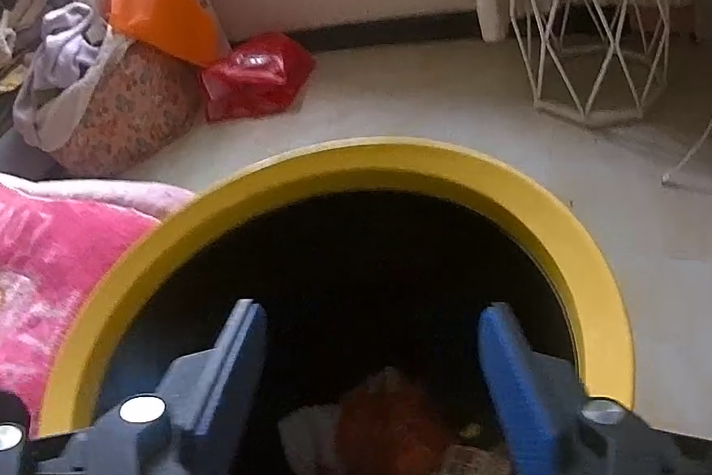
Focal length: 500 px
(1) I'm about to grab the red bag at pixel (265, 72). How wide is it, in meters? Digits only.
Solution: 0.364
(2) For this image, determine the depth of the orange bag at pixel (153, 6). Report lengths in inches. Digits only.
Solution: 53.7
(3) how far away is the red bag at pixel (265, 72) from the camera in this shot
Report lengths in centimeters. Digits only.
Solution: 146.2
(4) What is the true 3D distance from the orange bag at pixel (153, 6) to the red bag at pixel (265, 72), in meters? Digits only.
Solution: 0.424
